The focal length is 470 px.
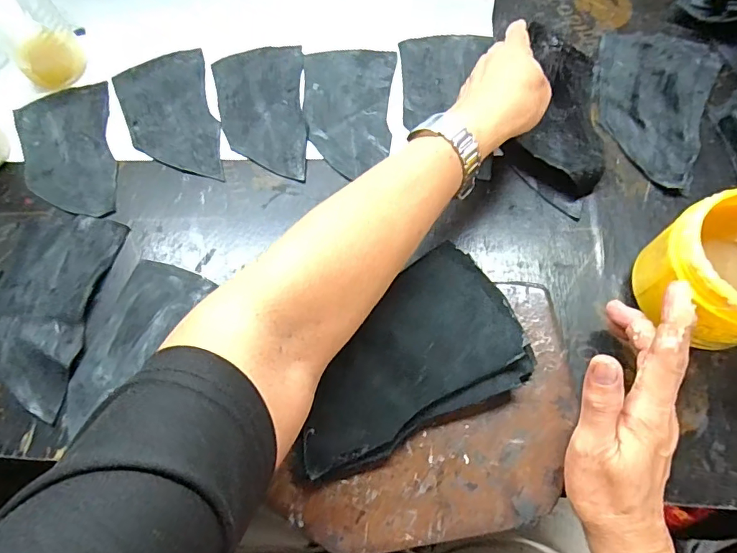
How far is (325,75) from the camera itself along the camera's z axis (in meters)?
0.47

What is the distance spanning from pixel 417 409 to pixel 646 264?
21.2 centimetres

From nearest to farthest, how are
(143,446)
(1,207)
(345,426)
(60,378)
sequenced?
(143,446)
(345,426)
(60,378)
(1,207)

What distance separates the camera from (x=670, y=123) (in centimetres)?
42.4

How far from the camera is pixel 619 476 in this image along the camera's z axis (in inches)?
10.60

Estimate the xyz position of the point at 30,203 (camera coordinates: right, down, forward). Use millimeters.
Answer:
(-310, -67, 430)

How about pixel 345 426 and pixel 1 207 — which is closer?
pixel 345 426

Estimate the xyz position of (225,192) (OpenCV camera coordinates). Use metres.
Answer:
(-0.131, -0.077, 0.430)

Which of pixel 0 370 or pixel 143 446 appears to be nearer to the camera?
pixel 143 446

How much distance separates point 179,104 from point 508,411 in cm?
41.0

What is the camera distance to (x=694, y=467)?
12.85 inches

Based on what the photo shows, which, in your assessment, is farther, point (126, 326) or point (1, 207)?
point (1, 207)

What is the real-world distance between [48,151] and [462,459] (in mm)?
461

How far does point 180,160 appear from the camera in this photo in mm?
440

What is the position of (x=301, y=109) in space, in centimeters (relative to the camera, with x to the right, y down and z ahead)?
(-6.5, -16.1, 45.5)

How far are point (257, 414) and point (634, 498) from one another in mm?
221

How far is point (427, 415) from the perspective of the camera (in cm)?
31.9

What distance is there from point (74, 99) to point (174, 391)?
1.347ft

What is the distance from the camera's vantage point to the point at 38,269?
40.6 centimetres

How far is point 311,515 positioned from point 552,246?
0.28 m

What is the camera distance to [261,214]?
1.388ft

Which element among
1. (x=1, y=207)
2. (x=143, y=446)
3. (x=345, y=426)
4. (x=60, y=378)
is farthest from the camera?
(x=1, y=207)

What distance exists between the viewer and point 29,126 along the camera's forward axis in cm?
45.5
